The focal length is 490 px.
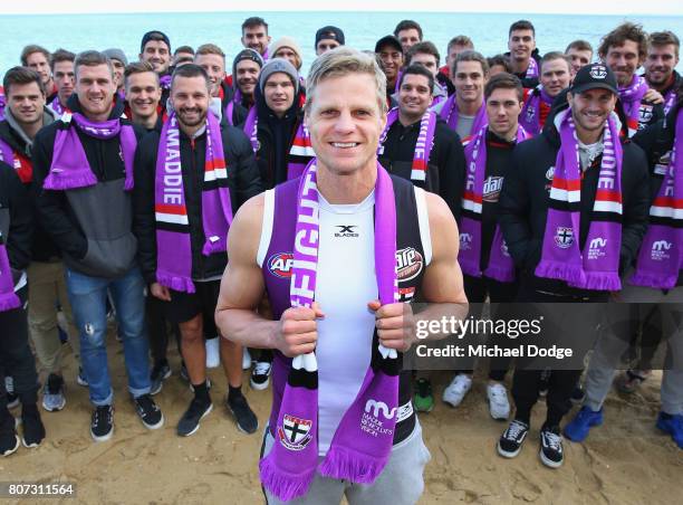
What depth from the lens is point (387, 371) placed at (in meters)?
1.78

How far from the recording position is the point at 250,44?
22.7 feet

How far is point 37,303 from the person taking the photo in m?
4.03

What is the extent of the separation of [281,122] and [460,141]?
155cm

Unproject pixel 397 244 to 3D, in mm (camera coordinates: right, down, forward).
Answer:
(207, -31, 1798)

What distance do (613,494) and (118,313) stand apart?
3806mm

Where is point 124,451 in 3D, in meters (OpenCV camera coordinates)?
(-1.64, 1.51, 3.71)

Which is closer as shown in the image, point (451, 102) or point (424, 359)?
point (424, 359)

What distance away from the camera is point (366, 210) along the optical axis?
182 cm

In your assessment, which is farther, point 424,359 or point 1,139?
point 1,139

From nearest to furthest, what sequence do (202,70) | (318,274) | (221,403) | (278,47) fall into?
(318,274)
(202,70)
(221,403)
(278,47)

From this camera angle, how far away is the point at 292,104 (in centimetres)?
430

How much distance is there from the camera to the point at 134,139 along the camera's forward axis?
3.54m

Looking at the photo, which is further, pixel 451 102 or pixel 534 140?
pixel 451 102

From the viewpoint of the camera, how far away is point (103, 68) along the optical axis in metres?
3.48

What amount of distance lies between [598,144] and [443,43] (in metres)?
33.9

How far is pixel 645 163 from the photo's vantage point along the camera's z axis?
319 centimetres

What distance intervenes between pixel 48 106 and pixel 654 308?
503 centimetres

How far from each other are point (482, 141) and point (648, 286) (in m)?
1.62

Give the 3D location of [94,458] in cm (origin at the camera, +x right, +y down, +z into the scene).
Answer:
(-183, 153, 363)

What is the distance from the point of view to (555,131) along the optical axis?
3.27 meters

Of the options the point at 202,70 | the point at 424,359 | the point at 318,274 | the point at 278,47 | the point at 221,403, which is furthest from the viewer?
the point at 278,47

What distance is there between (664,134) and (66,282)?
14.7ft
